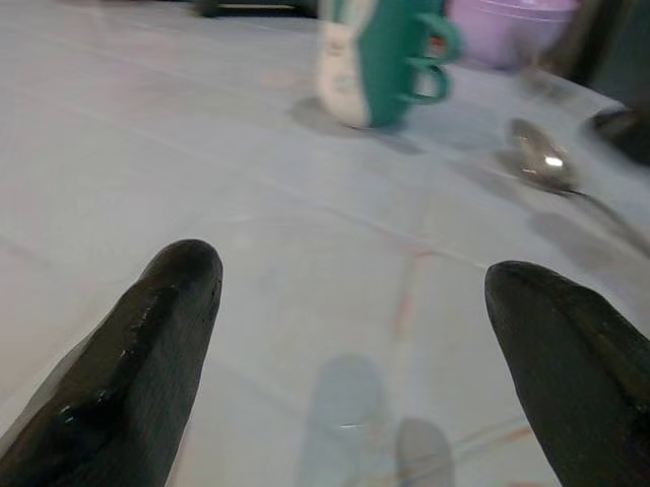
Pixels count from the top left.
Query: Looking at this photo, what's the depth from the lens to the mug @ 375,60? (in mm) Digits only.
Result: 263
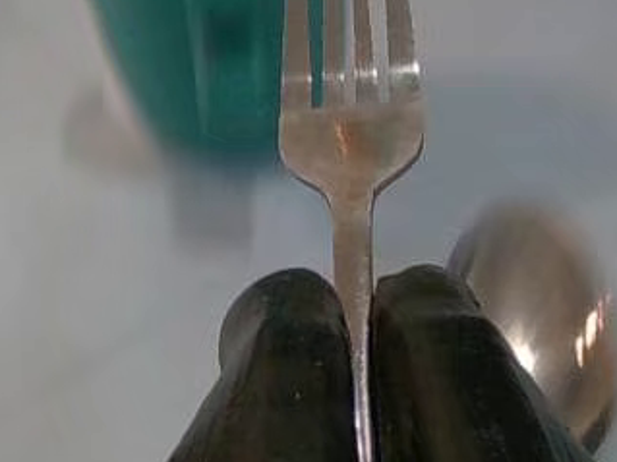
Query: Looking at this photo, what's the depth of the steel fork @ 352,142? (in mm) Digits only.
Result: 122
